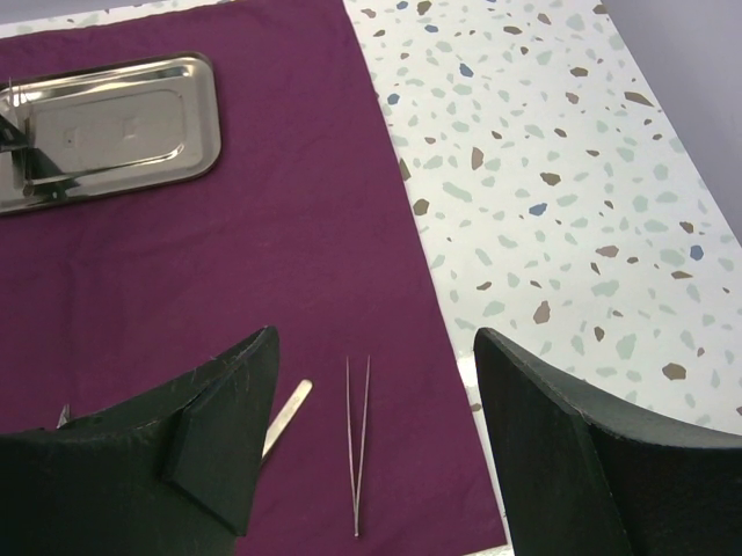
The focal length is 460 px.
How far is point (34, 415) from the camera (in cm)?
35.6
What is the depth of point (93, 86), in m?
0.48
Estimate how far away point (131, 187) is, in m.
0.43
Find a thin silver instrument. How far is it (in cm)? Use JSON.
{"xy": [354, 485], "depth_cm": 33.2}
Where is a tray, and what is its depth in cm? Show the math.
Location: (109, 130)
Edges: (29, 144), (217, 112)
Span in the image = √((217 - 29)² + (144 - 112)²) = 191 px
Physical span ≈ 19.0 cm
Depth = focal length × physical span / span in the image = 460 × 19.0 / 191 = 45.8 cm
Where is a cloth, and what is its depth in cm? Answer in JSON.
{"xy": [128, 289], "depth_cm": 39.5}
